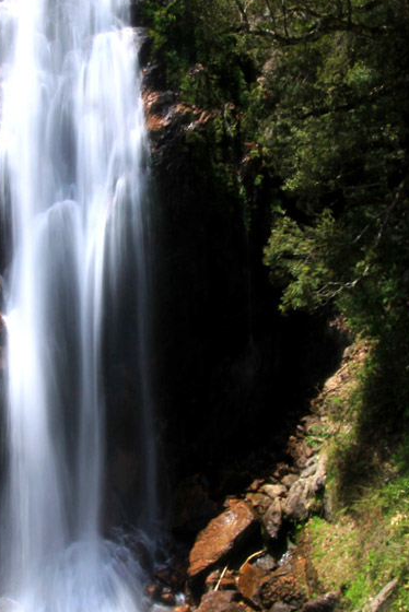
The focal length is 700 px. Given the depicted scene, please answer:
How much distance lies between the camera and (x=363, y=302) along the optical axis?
42.5 ft

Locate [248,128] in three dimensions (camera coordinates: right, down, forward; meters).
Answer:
(1.06, -4.22, 16.91)

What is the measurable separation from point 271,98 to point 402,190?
20.8ft

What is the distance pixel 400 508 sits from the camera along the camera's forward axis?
11.2 m

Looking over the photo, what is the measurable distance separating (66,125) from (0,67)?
249cm

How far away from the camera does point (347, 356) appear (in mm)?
15760

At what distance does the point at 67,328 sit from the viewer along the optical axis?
15.4m

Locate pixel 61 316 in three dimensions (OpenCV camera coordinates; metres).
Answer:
(-3.11, 0.24, 15.46)

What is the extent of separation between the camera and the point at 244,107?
56.8ft

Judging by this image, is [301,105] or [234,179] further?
[234,179]

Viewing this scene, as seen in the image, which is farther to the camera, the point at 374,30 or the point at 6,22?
the point at 6,22

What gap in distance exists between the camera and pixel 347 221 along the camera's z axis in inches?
516

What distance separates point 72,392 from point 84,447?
3.99 feet

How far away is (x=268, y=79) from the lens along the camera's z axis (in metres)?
14.4

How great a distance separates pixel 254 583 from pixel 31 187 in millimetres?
9777

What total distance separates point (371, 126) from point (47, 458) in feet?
30.7

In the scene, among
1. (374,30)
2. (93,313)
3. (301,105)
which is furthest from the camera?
(93,313)

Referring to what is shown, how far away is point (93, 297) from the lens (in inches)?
608

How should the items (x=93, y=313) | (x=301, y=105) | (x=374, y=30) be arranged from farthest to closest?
(x=93, y=313), (x=301, y=105), (x=374, y=30)

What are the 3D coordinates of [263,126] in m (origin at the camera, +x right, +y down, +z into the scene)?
(1.30, -3.96, 15.66)

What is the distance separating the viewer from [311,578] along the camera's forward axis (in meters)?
12.0

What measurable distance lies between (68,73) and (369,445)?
36.3 ft

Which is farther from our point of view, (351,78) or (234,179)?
(234,179)
